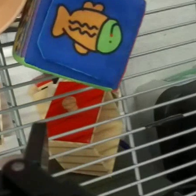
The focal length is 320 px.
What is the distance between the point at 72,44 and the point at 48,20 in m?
0.02

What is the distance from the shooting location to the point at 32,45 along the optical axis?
22.5cm

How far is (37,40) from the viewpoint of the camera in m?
0.22

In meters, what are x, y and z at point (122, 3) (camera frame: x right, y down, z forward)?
(0.018, -0.068, 0.235)

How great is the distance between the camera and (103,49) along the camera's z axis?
9.30 inches

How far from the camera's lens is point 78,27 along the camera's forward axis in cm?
22.9

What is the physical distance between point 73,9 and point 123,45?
46mm

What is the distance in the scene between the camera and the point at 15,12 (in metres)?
0.24

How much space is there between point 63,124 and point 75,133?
0.95 inches

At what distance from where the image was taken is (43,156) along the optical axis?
0.417 feet

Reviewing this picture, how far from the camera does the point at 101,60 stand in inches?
9.33

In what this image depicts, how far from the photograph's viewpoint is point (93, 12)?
0.756 feet

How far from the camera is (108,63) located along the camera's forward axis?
0.24m

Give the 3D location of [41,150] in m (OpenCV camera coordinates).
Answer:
(-0.022, 0.020, 0.124)

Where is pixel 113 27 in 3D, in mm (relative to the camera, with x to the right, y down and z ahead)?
(11, -51, 237)
